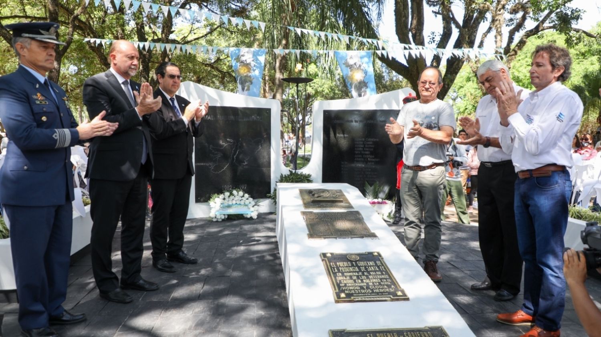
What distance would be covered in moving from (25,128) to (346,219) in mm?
2532

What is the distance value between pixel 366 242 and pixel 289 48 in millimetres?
10526

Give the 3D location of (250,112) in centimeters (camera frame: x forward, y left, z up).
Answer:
(741, 90, 101)

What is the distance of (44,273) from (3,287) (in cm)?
107

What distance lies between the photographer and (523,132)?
2635mm

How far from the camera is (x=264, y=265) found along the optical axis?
180 inches

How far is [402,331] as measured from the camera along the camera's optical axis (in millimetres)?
2074

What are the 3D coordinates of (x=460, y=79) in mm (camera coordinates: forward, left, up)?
(30875, -11976, 6657)

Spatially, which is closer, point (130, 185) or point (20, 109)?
point (20, 109)

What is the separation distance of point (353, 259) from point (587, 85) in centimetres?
1916

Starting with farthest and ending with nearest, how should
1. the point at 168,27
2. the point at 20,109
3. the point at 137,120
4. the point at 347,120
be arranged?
1. the point at 168,27
2. the point at 347,120
3. the point at 137,120
4. the point at 20,109

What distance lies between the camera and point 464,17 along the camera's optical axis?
40.5ft

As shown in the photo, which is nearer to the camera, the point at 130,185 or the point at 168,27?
the point at 130,185

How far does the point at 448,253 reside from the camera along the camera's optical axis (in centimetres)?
512

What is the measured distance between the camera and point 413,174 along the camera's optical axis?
4.00 m

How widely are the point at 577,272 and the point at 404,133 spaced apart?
2.49 m

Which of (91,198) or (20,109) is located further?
(91,198)

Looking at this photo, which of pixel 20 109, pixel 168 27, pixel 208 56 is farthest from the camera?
pixel 208 56

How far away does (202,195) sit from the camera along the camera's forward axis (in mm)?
7285

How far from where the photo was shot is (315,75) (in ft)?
87.6

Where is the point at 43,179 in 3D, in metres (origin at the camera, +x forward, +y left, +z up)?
(2.82, 1.76, -0.07)

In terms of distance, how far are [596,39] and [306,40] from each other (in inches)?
335

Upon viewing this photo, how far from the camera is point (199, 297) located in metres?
3.65
